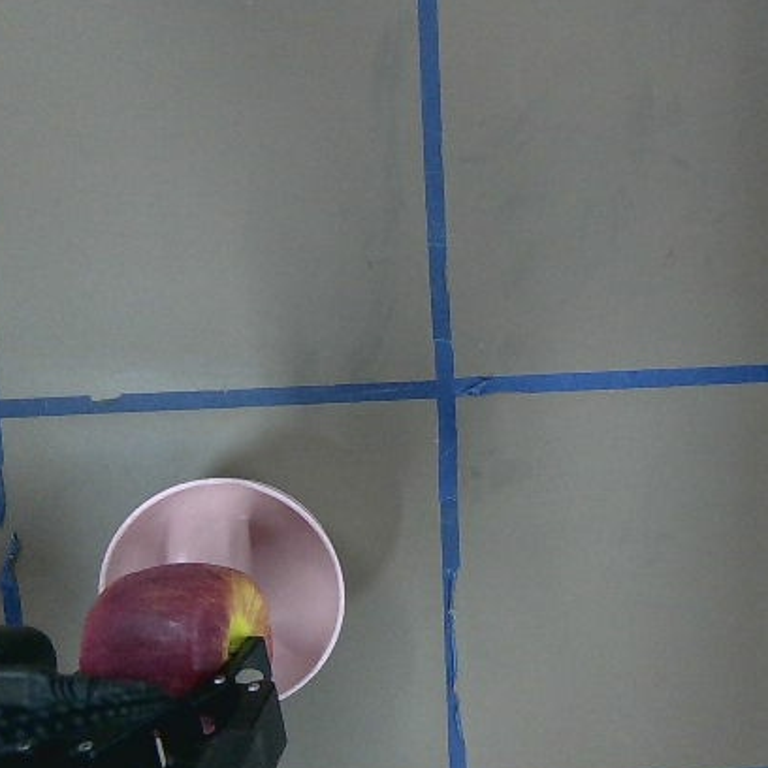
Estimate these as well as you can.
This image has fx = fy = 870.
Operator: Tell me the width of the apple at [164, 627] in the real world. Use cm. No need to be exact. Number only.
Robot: 8
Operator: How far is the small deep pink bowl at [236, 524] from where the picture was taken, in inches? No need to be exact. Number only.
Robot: 18
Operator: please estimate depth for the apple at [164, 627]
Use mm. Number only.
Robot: 333
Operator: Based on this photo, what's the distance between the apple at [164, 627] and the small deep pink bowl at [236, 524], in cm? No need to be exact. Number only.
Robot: 13
